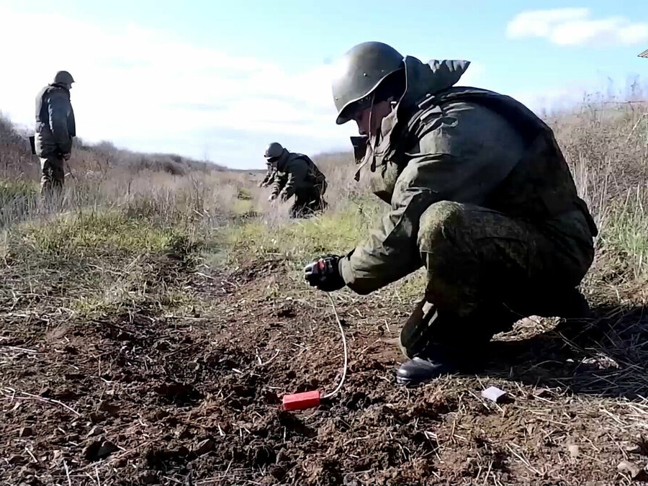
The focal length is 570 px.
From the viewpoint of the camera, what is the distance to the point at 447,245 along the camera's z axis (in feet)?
6.96

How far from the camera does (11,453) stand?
183 centimetres

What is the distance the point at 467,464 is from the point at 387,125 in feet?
4.56

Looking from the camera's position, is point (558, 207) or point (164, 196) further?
point (164, 196)

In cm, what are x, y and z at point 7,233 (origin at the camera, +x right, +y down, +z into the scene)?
(-255, -8, 456)

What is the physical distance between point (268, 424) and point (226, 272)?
118 inches

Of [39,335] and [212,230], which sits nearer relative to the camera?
[39,335]

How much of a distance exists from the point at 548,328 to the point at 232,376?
153 centimetres

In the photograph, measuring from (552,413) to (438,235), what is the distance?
0.74 m

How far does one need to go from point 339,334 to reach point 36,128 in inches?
270

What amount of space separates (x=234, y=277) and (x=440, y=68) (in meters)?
2.80

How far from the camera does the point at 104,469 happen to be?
5.73ft

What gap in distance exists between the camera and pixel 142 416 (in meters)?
2.11

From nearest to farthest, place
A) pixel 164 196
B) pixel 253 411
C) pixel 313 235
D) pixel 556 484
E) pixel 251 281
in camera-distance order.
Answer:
pixel 556 484
pixel 253 411
pixel 251 281
pixel 313 235
pixel 164 196

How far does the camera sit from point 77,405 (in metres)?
2.19

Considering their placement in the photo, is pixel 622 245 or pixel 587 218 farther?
pixel 622 245

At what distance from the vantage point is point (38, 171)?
1121cm

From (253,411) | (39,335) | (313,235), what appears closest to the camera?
(253,411)

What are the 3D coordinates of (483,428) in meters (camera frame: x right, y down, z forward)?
(0.54, 0.63, 1.96)

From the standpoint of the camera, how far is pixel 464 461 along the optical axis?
5.74ft

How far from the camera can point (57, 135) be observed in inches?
314

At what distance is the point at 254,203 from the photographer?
1159 cm

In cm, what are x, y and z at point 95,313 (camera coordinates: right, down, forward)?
(-134, 41, 332)
